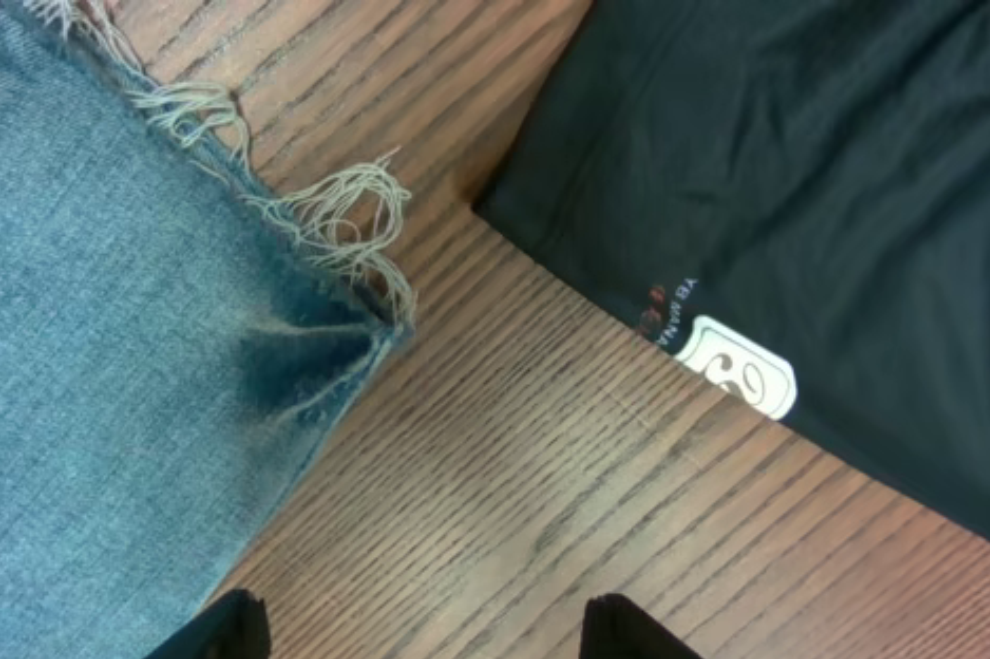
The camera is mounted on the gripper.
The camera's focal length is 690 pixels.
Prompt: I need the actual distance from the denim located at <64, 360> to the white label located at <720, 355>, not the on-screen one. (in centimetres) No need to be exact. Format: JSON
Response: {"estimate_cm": 16}

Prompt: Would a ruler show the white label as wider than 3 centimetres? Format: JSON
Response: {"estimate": false}

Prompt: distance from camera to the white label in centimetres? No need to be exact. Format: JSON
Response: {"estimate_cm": 18}

